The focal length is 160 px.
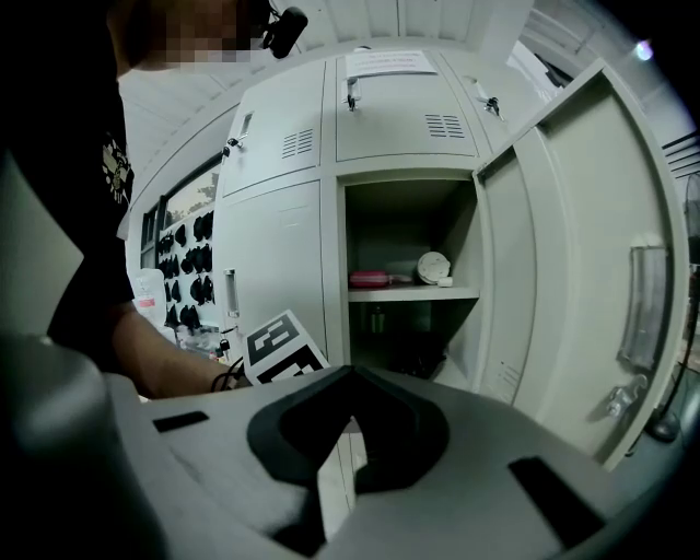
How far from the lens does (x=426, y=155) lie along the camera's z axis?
9.00 inches

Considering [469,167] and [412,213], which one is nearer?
[469,167]

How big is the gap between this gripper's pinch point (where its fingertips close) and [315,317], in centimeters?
18.5

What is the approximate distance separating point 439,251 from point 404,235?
0.159m

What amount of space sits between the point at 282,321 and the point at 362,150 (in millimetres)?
300

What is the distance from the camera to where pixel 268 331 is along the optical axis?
0.499 ft

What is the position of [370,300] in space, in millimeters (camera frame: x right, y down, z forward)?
(34, 40, 315)

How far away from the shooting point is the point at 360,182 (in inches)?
10.70

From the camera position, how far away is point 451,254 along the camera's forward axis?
0.415m

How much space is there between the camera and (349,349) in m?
0.298

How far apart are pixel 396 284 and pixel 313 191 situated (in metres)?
0.315

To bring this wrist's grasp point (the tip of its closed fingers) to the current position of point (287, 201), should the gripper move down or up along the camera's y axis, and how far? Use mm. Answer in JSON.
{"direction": "up", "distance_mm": 198}

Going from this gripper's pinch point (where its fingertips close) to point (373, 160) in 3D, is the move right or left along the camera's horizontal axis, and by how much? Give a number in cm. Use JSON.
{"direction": "right", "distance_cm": 4.3}

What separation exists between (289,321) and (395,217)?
0.533 meters

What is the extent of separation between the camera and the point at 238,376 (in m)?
0.130

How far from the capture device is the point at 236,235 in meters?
0.304

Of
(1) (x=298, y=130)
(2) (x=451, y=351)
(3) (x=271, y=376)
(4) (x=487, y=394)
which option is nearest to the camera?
(3) (x=271, y=376)

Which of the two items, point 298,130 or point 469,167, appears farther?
point 298,130

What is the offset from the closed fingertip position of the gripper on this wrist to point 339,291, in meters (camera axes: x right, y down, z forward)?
(-0.014, -0.033, 0.165)

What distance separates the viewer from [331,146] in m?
0.258

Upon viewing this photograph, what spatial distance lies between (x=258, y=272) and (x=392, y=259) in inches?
19.02

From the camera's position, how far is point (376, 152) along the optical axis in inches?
9.60

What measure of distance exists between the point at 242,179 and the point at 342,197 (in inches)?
9.65

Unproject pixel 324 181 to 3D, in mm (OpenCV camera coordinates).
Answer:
(-50, -174, 264)

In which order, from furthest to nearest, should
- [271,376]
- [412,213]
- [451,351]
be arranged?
[412,213]
[451,351]
[271,376]

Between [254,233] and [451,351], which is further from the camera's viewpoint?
[451,351]

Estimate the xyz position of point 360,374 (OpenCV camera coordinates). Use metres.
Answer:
(0.005, 0.060, 0.095)
